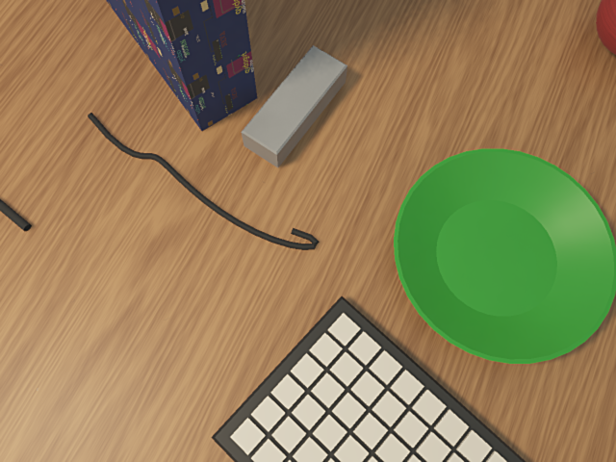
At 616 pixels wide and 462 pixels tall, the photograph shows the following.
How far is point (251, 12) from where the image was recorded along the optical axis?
0.485 metres

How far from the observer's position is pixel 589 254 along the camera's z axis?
403 mm

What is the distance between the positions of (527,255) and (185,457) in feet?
0.939

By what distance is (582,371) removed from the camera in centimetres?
39.0

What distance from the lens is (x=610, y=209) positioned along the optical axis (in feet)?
1.411

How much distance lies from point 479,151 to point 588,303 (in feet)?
0.443

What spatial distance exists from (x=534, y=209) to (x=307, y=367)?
0.213 metres

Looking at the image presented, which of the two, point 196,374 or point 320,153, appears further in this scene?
point 320,153

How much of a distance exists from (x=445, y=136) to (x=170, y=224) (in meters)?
0.232

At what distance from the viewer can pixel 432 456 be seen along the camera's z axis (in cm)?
35.5

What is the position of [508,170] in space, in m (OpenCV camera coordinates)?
(0.155, -0.046, 0.422)

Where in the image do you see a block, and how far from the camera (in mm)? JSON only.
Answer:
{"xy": [295, 106], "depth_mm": 425}

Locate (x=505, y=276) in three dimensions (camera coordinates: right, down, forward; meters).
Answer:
(0.147, 0.034, 0.407)

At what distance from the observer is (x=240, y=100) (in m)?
0.442

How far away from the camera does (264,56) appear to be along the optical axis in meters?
0.470

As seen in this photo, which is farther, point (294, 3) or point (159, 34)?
point (294, 3)

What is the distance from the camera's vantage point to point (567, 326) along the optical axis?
1.259ft

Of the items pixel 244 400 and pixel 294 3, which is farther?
pixel 294 3
